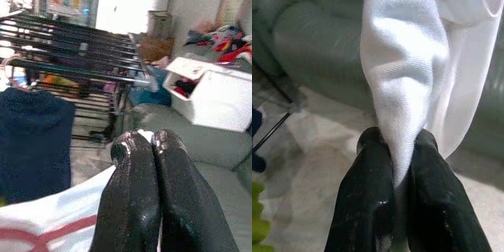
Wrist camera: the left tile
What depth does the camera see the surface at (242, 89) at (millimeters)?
981
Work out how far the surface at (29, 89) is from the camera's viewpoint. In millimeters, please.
565
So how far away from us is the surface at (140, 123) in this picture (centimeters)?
105.4
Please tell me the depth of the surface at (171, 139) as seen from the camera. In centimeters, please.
8.5
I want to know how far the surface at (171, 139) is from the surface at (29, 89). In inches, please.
21.9
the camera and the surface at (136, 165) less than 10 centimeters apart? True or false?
true
